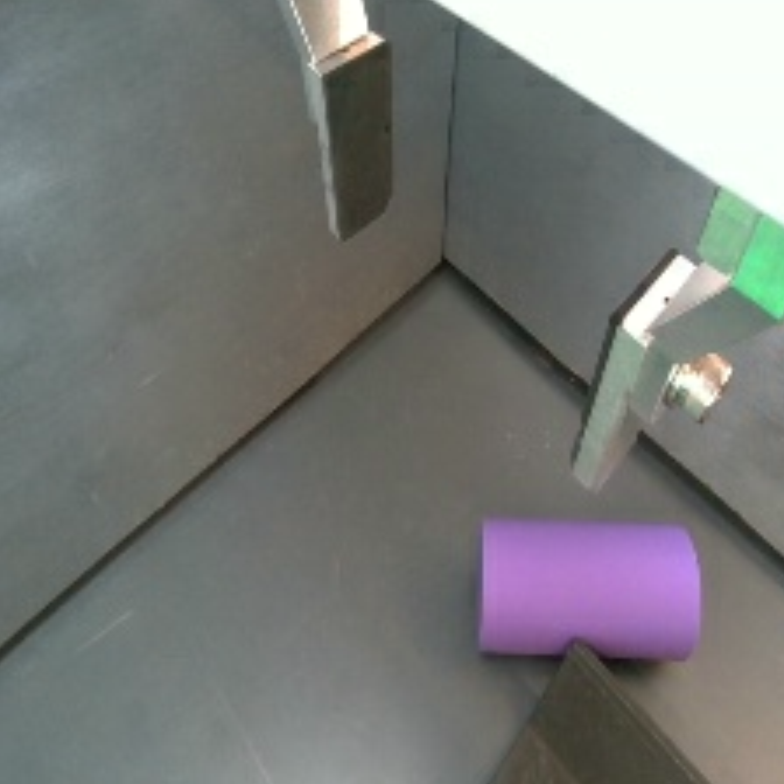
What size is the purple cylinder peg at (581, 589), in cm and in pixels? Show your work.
Real size ≈ 9.7 cm
Edge pixels: (485, 585), (698, 594)
Apparent size = √((698 − 485)² + (594 − 585)²) = 213 px
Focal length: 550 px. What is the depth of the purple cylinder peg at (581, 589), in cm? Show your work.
Depth = focal length × real size ÷ apparent size = 550 × 9.7 ÷ 213 = 25.0 cm
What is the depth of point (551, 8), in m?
0.075
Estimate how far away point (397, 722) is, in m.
0.269
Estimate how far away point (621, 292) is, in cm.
34.0
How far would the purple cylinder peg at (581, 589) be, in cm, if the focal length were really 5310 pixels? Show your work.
Depth = focal length × real size ÷ apparent size = 5310 × 9.7 ÷ 213 = 241.8 cm
